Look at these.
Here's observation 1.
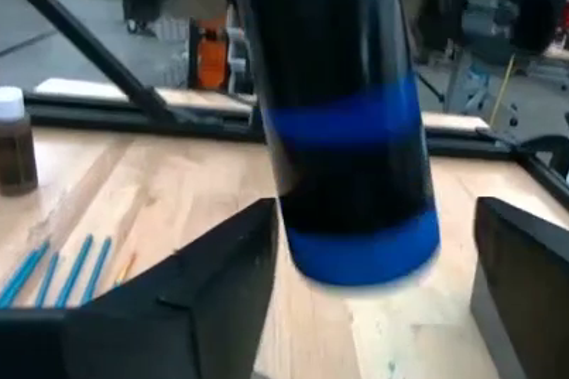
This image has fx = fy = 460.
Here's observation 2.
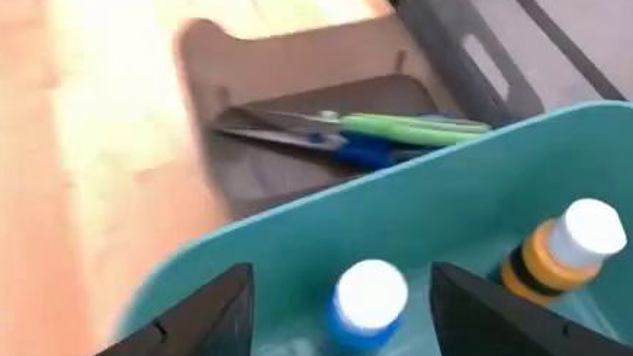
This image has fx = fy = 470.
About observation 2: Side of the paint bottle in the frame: right.
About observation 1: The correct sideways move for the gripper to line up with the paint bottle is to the left.
